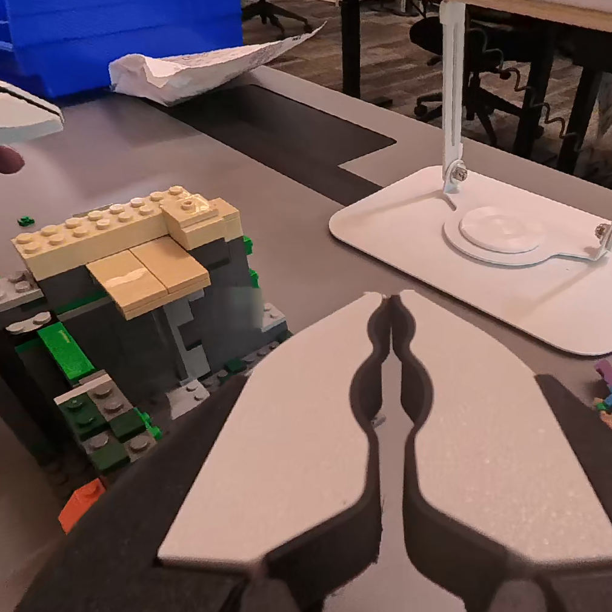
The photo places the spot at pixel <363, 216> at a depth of 38 cm.
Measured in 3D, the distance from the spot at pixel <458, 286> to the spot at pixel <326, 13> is 529 cm.
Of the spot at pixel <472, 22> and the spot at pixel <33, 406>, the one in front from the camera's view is the spot at pixel <33, 406>.
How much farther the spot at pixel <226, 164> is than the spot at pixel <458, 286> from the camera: 17 cm.
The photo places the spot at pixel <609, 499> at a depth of 6 cm.
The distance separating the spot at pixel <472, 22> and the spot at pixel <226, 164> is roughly 159 cm.
